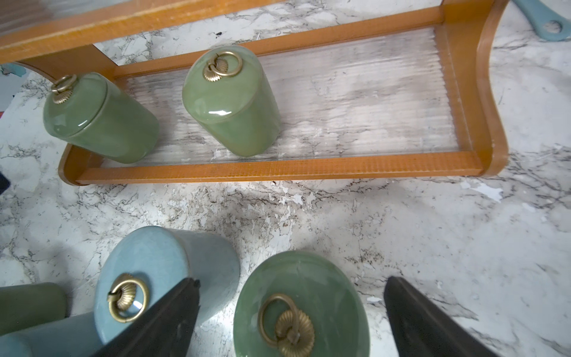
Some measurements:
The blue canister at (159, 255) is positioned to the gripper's left.
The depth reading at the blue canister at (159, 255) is 136mm.
